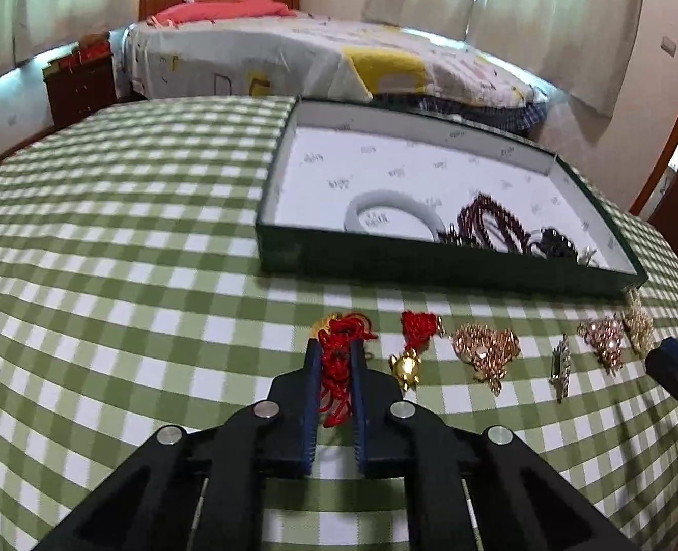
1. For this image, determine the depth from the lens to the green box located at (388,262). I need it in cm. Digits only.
16.7
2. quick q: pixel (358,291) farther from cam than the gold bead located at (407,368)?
Yes
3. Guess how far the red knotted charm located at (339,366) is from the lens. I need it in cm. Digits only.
11.5
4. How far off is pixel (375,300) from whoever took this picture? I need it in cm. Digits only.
17.1
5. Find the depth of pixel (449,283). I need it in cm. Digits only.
18.1
